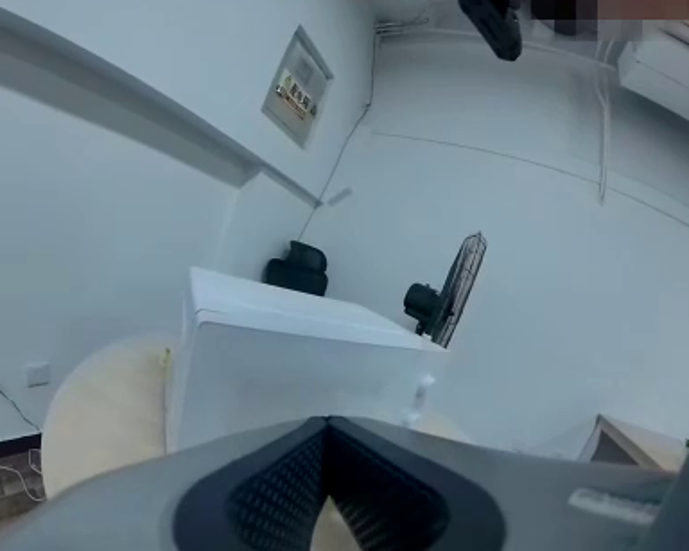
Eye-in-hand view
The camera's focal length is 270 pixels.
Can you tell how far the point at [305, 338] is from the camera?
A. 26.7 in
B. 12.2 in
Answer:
B.
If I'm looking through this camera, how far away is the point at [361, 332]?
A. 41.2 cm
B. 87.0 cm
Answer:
A.
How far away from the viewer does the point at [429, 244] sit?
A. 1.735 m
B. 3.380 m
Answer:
A.
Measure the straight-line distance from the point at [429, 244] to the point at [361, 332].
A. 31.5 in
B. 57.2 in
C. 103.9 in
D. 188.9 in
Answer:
B.
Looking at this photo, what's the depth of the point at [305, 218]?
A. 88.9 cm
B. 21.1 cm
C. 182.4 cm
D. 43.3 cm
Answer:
C.
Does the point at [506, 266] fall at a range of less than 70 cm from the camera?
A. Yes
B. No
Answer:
B.
